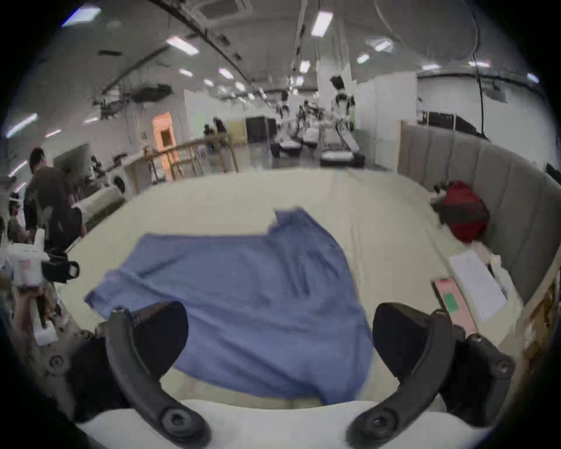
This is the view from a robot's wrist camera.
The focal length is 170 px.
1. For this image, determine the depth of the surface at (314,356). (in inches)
About 7.6 inches
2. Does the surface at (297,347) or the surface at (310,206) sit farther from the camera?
The surface at (310,206)
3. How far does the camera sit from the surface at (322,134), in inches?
About 141.9 inches
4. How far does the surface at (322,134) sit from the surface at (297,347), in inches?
About 168.2 inches
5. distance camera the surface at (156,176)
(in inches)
About 94.4 inches
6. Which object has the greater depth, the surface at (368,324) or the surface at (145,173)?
The surface at (145,173)
